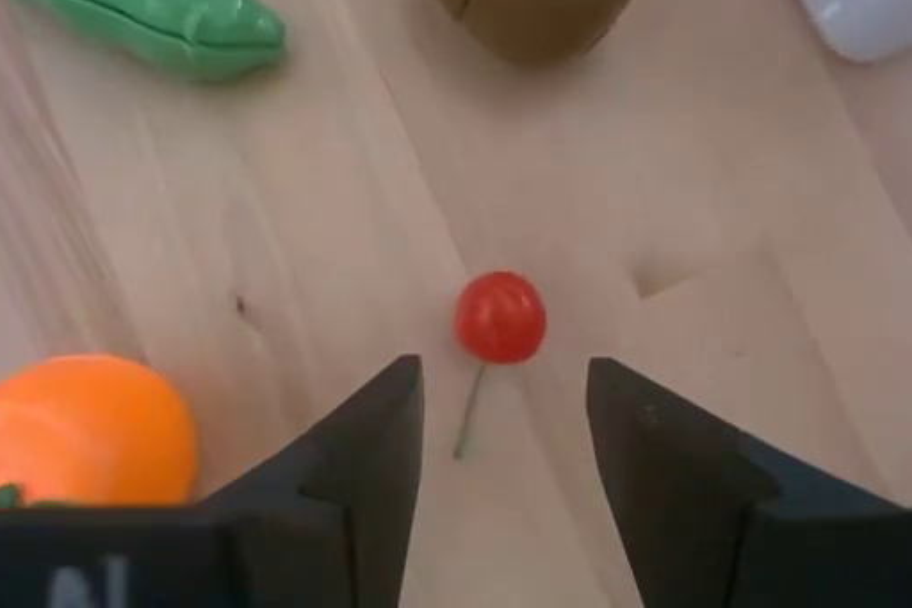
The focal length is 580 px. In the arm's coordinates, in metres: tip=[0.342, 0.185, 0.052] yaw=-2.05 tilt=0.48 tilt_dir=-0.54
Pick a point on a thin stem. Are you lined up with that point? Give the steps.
Thin stem: at (474, 393)
Going straight down, the gripper lands at: (490, 371)
Error right in the picture ≈ -0.004 m
Error up in the picture ≈ -0.007 m
Picture right, in the arm's axes = (cos(yaw), sin(yaw)) = (cos(-2.05), sin(-2.05)) = (-0.461, -0.887)
Picture up, in the arm's axes = (-sin(yaw), cos(yaw)) = (0.887, -0.461)
Move = error right * picture right + error up * picture up = -0.004 * (-0.461, -0.887) + (-0.007) * (0.887, -0.461) = (-0.004, 0.007) m
Goal = tip + move = (0.342, 0.185) + (-0.004, 0.007) = (0.338, 0.192) m
Length of the move = sqrt((-0.004)^2 + 0.007^2) = 0.008 m
Lined up (within 0.02 m)? 0.008 < 0.02, so yes
